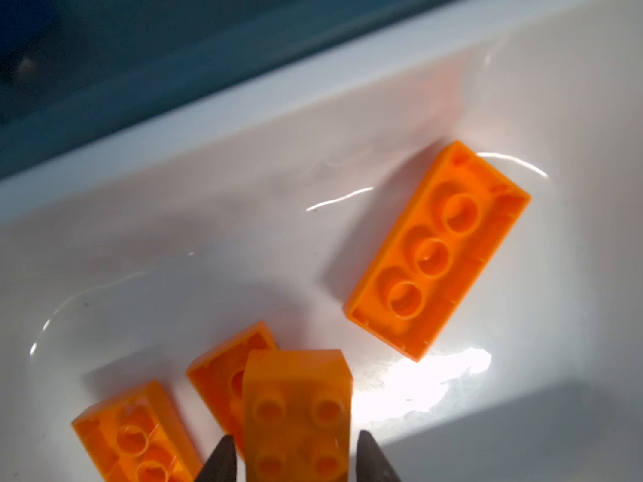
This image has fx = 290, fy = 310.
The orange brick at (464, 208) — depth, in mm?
97
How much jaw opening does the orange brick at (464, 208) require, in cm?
3
